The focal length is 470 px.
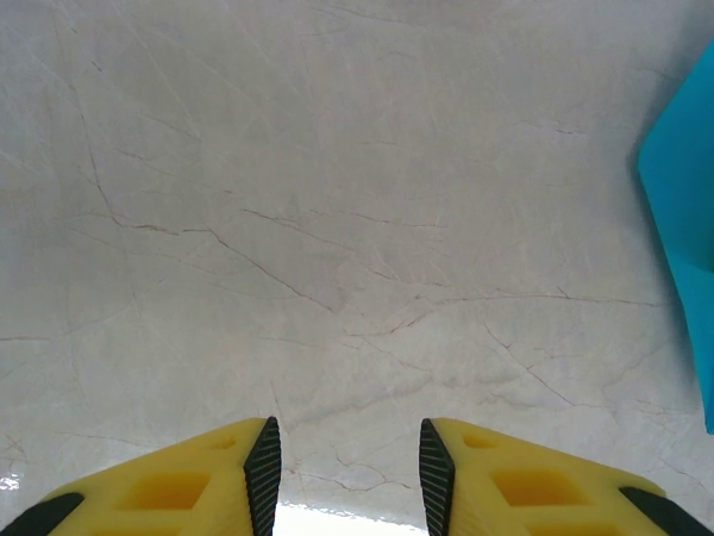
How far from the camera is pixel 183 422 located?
7.09 inches

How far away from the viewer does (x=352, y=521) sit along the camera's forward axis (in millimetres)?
195

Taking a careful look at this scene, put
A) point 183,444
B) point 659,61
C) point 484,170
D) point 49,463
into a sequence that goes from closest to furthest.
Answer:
point 183,444, point 49,463, point 484,170, point 659,61

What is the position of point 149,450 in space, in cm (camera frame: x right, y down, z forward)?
(-8.0, 7.0, 17.7)

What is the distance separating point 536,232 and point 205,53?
0.167 meters

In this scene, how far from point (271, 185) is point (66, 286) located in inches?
3.44

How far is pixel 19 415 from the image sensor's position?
166 millimetres

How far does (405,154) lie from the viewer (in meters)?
0.208

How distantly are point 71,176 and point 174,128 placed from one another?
0.140 feet

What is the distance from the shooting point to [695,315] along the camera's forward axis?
0.234 meters

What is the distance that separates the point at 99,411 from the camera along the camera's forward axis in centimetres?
17.3

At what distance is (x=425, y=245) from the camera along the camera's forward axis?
208mm

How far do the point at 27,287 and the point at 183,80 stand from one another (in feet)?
0.326

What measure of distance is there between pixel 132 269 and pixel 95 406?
5.3 centimetres

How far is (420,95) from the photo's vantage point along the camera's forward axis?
21.1cm

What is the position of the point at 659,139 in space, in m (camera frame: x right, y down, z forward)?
(0.150, -0.064, 0.233)

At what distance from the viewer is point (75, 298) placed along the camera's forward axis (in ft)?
0.565

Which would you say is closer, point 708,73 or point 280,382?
point 280,382

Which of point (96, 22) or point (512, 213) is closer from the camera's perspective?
point (96, 22)

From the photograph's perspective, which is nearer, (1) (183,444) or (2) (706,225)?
(1) (183,444)

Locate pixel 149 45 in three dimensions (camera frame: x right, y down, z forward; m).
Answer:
(-0.083, -0.089, 0.183)

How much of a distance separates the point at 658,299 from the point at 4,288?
0.958 ft

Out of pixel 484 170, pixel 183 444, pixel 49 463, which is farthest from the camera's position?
pixel 484 170
